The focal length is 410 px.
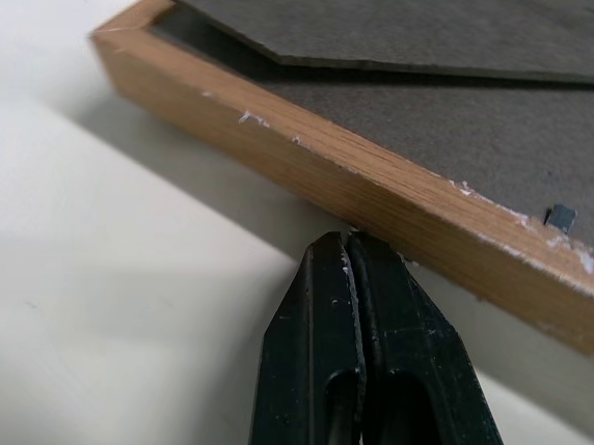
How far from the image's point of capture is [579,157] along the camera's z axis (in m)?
0.103

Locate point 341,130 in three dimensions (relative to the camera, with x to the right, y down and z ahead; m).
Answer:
(0.010, -0.020, 0.088)

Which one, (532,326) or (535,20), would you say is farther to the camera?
(535,20)

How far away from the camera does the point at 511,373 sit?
87 millimetres

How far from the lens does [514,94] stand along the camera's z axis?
4.53 inches

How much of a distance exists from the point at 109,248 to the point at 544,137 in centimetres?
11.5

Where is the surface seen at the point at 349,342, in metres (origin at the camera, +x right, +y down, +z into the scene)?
(0.008, 0.018, 0.062)

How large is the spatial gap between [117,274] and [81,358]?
0.020 metres

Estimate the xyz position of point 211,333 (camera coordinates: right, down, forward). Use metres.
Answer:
(-0.018, 0.024, 0.089)

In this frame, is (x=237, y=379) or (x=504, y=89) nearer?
(x=237, y=379)

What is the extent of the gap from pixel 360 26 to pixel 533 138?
0.179ft

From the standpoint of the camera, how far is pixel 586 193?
9.6cm

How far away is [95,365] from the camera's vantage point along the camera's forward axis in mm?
85

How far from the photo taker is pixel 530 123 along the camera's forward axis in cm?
10.9

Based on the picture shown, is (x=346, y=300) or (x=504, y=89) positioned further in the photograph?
(x=504, y=89)

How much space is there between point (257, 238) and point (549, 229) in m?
0.063

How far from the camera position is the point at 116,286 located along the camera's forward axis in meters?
0.095

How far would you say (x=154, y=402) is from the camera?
0.081 meters

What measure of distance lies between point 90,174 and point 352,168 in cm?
7.3

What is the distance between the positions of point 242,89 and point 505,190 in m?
0.065

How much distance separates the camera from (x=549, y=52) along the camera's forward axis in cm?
12.2
